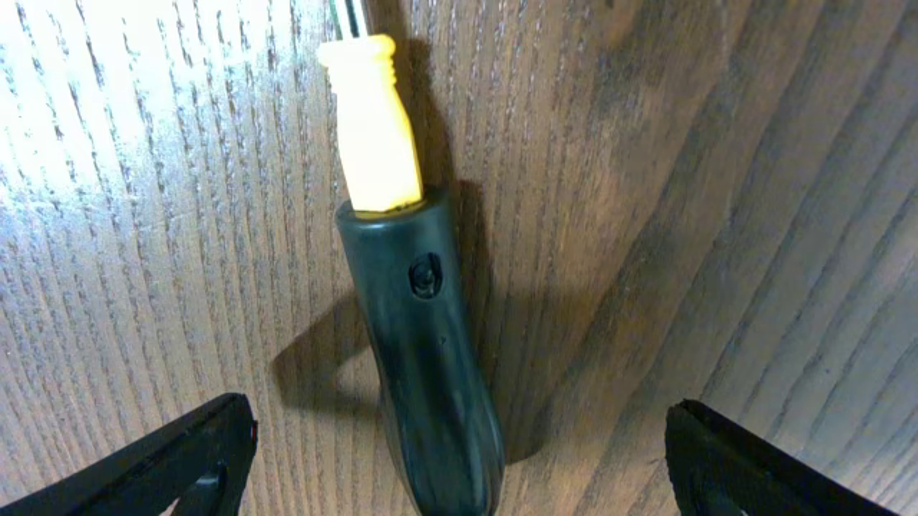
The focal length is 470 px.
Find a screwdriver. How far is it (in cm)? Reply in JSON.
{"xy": [393, 221], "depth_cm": 7.0}
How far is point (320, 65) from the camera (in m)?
0.073
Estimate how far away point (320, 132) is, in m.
0.078
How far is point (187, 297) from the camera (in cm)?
9.3
